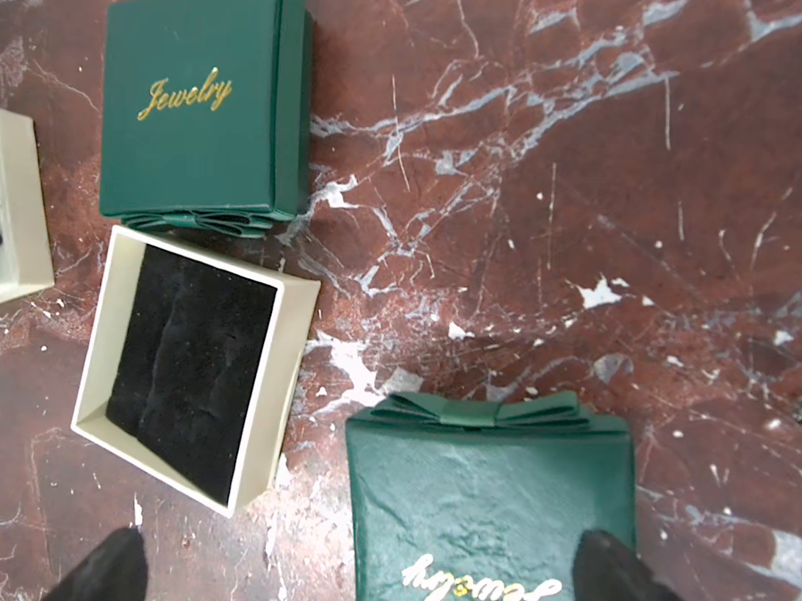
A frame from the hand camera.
Please report the left/right offset of the black insert @ (193, 373) from the gripper.
6.7 centimetres left
Along the line the hand is pointing, how far ahead of the fingertips does the black insert @ (193, 373) lie?
approximately 10.2 centimetres
